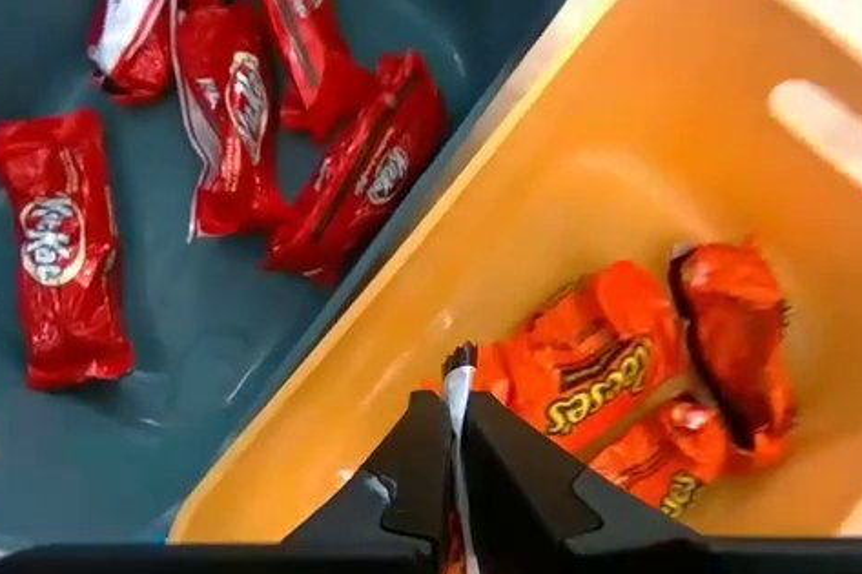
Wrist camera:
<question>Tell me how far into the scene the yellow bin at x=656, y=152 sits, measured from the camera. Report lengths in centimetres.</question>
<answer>19.6 centimetres.</answer>
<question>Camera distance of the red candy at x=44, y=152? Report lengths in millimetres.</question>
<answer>189 millimetres.</answer>
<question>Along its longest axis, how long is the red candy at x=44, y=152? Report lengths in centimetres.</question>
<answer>8.7 centimetres.</answer>
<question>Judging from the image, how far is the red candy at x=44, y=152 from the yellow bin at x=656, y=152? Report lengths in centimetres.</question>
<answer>20.0 centimetres.</answer>
